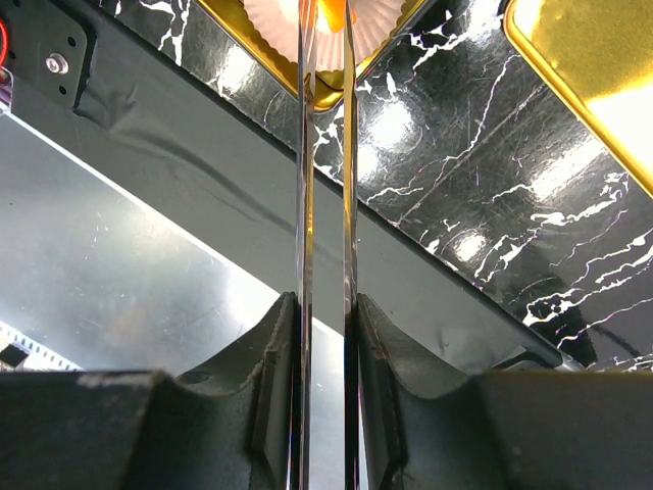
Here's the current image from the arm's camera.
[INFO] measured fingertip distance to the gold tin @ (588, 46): 20.0 cm
